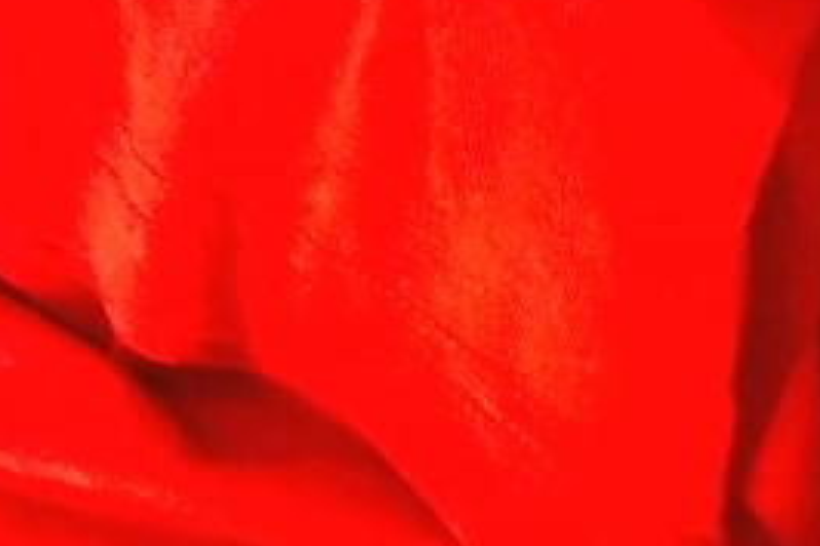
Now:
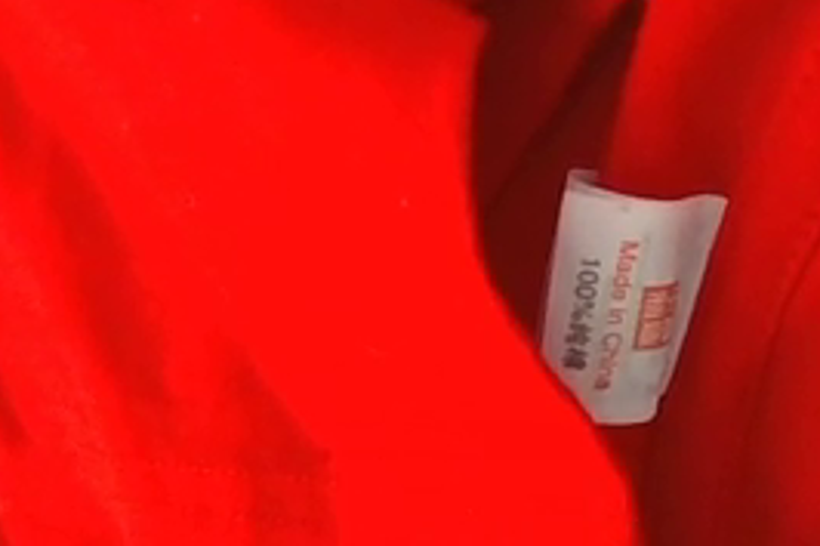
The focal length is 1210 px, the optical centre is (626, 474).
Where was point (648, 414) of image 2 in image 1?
moved
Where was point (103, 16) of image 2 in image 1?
out of view
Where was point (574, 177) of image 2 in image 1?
out of view
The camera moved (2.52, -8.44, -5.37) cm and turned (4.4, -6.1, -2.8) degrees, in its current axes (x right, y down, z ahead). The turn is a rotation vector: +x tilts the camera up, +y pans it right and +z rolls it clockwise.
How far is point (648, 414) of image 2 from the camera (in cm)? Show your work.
Same point in image 1: it moved, so can't triangulate
Depth by eye ~ 14.3 cm
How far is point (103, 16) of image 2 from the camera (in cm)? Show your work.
Same point in image 1: out of view, so can't triangulate
Depth by eye ~ 14.2 cm
